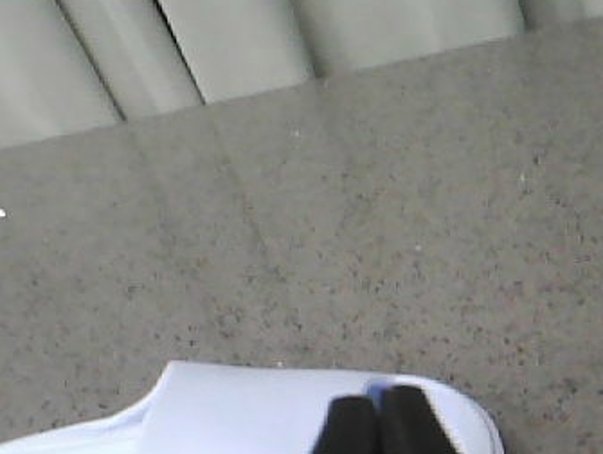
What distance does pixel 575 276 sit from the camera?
0.394 meters

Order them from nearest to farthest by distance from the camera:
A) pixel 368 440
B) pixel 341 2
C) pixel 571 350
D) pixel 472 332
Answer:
pixel 368 440, pixel 571 350, pixel 472 332, pixel 341 2

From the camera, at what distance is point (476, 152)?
0.515 meters

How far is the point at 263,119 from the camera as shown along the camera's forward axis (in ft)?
2.158

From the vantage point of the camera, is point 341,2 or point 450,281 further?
point 341,2

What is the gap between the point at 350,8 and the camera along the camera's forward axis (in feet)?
2.198

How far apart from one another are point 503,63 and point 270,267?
23.9cm

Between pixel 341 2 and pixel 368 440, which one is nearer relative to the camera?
pixel 368 440

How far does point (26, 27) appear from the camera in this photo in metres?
0.714

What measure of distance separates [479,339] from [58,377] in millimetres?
221

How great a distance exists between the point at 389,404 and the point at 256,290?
14.44 inches

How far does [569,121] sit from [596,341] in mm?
192

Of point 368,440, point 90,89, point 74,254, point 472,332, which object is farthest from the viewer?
point 90,89

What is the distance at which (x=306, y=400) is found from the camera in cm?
31.9

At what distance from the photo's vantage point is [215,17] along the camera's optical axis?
0.676 metres

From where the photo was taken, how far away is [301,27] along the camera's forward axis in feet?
2.253

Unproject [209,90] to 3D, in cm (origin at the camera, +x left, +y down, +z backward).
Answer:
(7.3, -10.9, -71.4)

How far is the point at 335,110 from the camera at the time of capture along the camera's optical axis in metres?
0.629

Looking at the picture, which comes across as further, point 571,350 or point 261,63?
point 261,63

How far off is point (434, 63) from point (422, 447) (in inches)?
22.56

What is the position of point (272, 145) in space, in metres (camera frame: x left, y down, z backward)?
(0.020, -0.057, -0.617)

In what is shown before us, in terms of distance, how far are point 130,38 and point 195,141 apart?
106mm

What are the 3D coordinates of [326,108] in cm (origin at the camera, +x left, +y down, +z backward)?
(-1.8, -8.5, -63.7)
